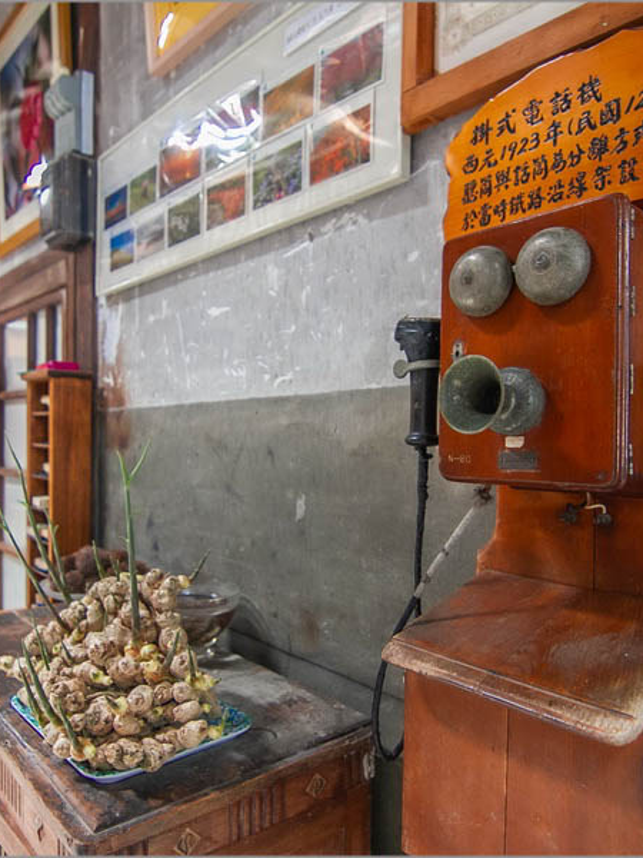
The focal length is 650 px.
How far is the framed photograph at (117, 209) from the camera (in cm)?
221.7
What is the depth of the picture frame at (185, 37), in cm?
190.5
